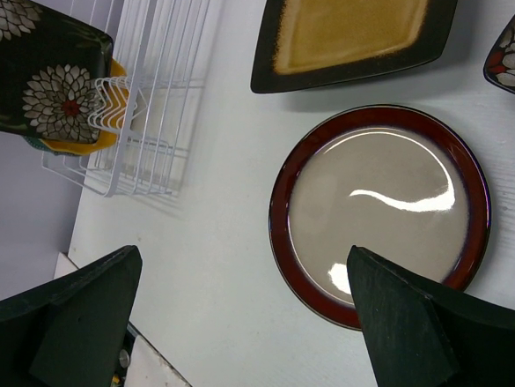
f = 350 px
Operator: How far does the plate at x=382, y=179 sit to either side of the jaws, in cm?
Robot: right by 12.9 cm
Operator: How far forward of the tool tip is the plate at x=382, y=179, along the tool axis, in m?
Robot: 0.145 m
